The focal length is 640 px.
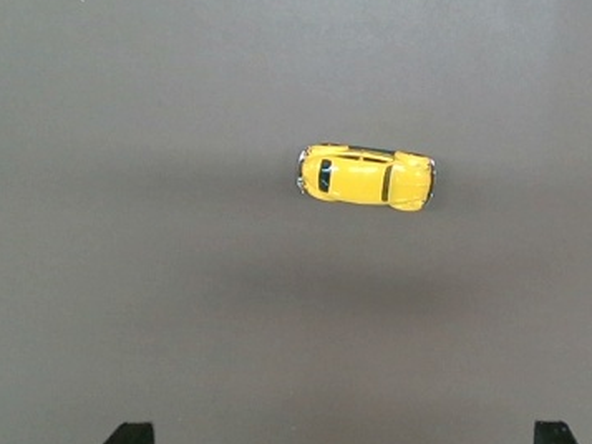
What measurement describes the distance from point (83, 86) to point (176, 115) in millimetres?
80

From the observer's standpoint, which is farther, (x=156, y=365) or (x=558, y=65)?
(x=156, y=365)

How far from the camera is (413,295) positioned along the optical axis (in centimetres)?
57.8

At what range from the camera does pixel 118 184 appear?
58.3cm

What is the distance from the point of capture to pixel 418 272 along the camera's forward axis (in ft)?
1.875

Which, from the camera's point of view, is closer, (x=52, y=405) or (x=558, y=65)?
(x=558, y=65)

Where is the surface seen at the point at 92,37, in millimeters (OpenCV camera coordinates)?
(-167, -154, 553)

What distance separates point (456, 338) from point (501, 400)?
77mm

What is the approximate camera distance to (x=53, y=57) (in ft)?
1.842

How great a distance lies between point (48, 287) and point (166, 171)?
15.5 cm

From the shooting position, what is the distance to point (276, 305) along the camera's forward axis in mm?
595

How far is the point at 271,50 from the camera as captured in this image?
0.538 metres

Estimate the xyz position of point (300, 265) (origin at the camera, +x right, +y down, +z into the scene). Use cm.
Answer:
(0.6, 3.9, 58.3)

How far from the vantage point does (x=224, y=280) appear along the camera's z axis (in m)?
0.595

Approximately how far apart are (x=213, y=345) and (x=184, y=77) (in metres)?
0.243

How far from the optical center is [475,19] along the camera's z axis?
20.02 inches

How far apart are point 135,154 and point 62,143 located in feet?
0.205

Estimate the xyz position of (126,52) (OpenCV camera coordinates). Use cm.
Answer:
(-13.9, -14.2, 55.3)

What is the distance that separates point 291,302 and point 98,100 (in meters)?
0.241

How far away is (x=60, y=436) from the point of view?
654 millimetres
